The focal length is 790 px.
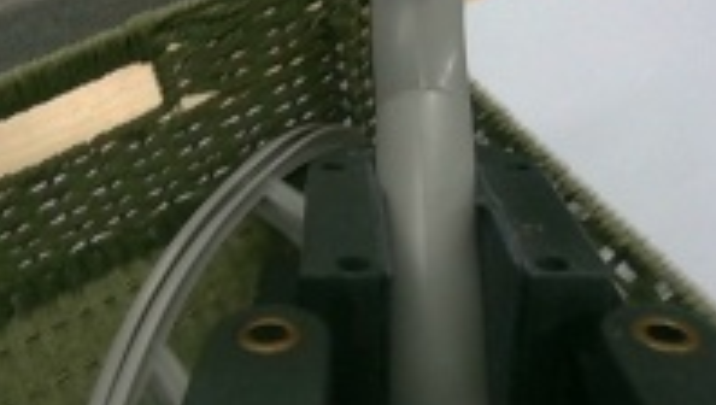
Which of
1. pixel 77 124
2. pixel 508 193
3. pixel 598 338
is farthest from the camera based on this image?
pixel 77 124

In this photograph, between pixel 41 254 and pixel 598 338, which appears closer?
pixel 598 338

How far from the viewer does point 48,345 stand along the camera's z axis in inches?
13.75

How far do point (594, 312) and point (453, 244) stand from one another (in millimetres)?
21

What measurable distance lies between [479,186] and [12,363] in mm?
305

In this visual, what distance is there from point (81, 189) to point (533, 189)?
29.4cm

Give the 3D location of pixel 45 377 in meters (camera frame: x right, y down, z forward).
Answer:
(-0.134, 0.075, 0.340)

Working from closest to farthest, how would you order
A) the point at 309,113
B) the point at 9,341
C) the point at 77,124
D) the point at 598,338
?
the point at 598,338, the point at 9,341, the point at 309,113, the point at 77,124

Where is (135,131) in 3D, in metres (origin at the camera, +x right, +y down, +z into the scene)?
(-0.100, -0.032, 0.349)

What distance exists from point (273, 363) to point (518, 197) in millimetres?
39

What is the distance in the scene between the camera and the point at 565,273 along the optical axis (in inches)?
3.08

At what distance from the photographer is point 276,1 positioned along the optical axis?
1.124 ft

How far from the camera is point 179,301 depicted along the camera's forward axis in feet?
0.93

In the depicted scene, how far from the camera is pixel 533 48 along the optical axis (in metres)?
0.48

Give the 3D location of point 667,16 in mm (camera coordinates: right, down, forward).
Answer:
(196, -118, 490)

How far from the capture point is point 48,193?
34.3 centimetres

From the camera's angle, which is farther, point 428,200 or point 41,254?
point 41,254

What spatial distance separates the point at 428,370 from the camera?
88 millimetres

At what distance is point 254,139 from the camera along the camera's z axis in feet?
1.28

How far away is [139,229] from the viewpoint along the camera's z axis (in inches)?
15.19

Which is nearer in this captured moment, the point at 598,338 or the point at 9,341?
the point at 598,338

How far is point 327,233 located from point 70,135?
385 mm

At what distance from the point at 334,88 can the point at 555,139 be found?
12.7 centimetres
